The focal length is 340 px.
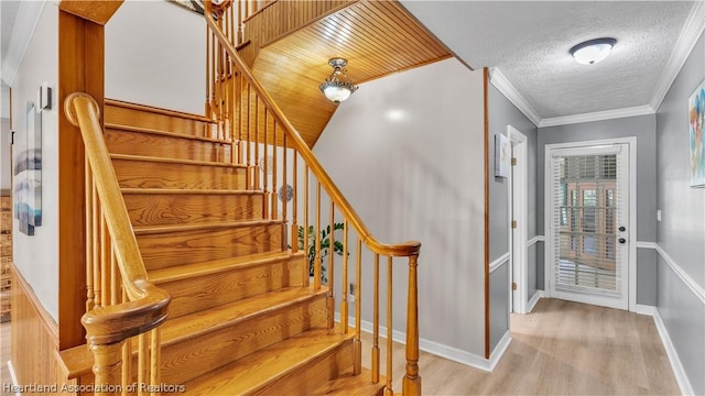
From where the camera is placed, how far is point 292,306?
6.25 ft

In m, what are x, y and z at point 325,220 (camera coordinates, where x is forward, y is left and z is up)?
(4.02, 0.32, -0.27)

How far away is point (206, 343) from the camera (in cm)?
153

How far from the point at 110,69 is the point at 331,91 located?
214cm

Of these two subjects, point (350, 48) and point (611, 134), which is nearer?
point (350, 48)

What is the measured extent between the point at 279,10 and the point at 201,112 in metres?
1.72

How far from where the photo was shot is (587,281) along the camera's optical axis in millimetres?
4309

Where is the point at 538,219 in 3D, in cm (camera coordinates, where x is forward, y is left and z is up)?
(454, -250, -29)

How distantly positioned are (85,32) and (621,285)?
212 inches

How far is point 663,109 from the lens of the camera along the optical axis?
10.8ft

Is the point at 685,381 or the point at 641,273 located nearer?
the point at 685,381

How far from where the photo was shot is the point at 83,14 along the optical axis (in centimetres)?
140

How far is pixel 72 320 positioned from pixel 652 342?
4383 millimetres

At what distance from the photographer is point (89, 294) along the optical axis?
133 cm

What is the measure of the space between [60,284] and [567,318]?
4.42m

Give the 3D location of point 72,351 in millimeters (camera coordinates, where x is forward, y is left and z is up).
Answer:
(1342, 1116, -612)

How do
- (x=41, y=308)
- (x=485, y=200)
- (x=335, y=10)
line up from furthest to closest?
(x=485, y=200)
(x=335, y=10)
(x=41, y=308)

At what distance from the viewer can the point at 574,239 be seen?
14.4 ft

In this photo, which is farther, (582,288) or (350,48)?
(582,288)

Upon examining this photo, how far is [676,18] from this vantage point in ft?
6.39

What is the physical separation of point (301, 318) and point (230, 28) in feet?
10.4

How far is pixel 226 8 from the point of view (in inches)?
134

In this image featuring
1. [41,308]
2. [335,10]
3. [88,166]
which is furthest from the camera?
[335,10]
